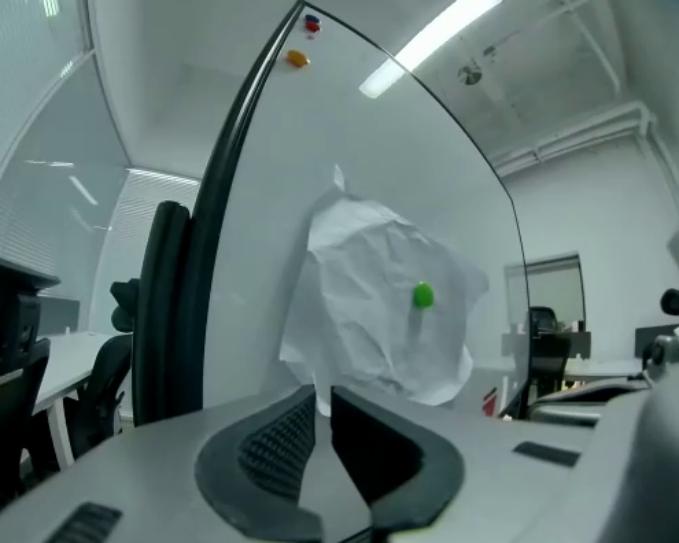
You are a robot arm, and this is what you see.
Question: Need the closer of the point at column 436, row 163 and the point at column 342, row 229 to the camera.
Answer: the point at column 342, row 229

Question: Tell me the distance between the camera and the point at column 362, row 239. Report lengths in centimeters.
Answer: 19 cm

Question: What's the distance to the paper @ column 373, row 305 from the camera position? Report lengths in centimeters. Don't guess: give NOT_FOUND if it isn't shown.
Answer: 18 cm

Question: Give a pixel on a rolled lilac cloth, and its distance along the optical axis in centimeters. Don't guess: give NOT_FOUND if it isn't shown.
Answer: NOT_FOUND

